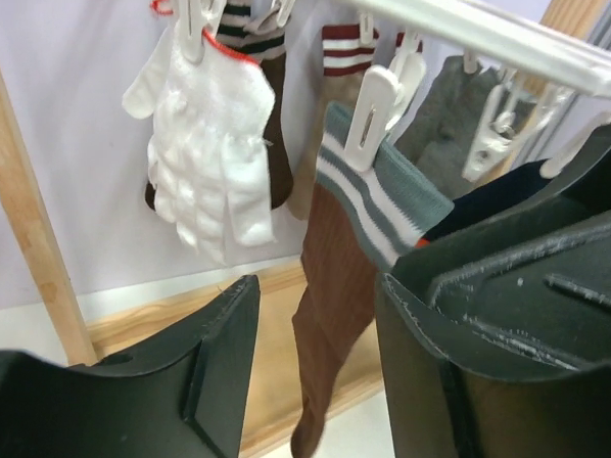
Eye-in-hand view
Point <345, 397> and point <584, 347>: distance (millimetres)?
433mm
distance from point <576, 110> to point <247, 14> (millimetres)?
637mm
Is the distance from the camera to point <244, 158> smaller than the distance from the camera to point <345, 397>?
yes
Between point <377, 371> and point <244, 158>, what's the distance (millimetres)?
402mm
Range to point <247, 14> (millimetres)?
423mm
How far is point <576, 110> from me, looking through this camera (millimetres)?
723mm
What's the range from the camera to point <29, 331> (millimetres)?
550mm
